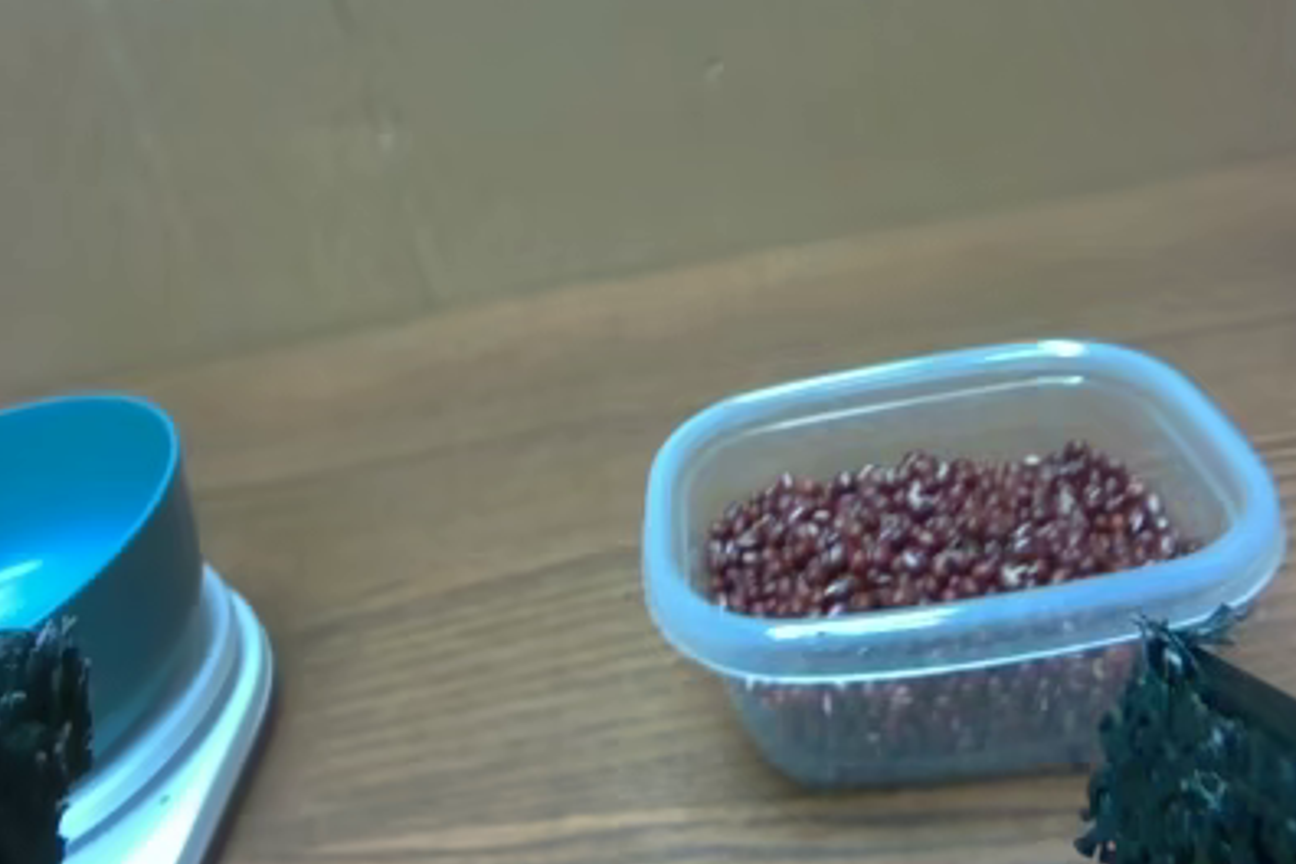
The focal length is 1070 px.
Prompt: If I add a logo on one half, which half makes it overlap the blue scoop at (18, 522), right or left?
Response: Left.

Prompt: If I push the blue scoop at (18, 522) from its right side, will it move away from the centre or toward the centre of the photo?
Response: Away from the centre.

